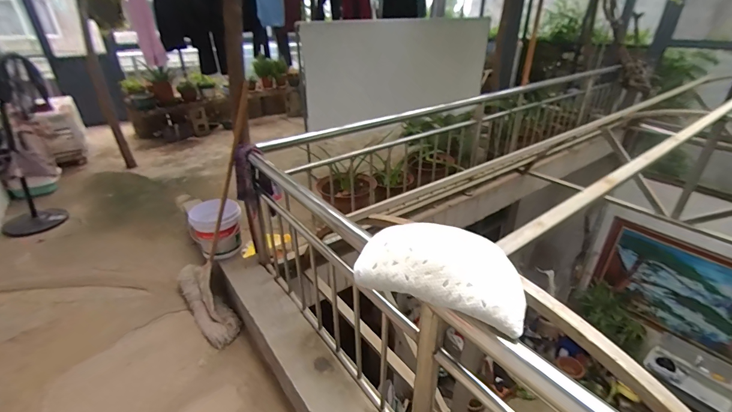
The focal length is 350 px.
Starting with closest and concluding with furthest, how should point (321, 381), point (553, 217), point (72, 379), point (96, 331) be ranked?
1. point (553, 217)
2. point (321, 381)
3. point (72, 379)
4. point (96, 331)

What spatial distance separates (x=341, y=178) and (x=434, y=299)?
181.0 cm

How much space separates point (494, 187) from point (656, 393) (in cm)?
226.2

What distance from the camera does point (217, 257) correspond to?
1806 millimetres

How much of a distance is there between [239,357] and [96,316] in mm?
820

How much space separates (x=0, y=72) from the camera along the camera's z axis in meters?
1.971

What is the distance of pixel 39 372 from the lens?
5.029 ft

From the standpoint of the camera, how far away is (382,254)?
30.64 inches

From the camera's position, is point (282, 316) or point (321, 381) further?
point (282, 316)

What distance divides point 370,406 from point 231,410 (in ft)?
2.027

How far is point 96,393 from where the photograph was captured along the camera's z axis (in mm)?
1441

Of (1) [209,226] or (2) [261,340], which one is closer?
(2) [261,340]

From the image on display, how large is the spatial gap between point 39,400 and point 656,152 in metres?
2.723

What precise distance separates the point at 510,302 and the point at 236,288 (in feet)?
4.723

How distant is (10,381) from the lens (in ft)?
4.865

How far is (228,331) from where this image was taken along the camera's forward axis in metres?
1.683

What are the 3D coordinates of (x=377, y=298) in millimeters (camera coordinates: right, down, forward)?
(33, 276, 1036)

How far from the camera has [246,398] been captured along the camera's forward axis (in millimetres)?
1456

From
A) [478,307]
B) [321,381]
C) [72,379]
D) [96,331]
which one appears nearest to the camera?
[478,307]

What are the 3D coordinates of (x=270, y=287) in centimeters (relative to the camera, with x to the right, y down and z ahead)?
(-47.1, 40.0, 171.3)

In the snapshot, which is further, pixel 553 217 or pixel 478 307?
pixel 553 217

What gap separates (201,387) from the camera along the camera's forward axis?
150.1 cm

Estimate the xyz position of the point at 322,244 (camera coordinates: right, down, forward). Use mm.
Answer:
(-242, 212, 1936)
